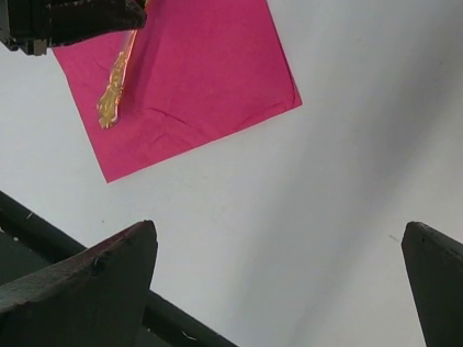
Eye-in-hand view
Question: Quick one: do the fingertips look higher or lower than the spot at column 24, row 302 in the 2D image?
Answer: The fingertips are higher in the 2D image.

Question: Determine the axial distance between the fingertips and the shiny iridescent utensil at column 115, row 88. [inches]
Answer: Roughly 8.1 in ahead of the tips.

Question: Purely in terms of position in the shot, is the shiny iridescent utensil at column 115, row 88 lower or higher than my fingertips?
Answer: In the shot, the shiny iridescent utensil at column 115, row 88 appears higher than the fingertips.

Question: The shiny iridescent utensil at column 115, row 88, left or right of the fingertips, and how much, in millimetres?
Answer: I'd say 140 mm left.

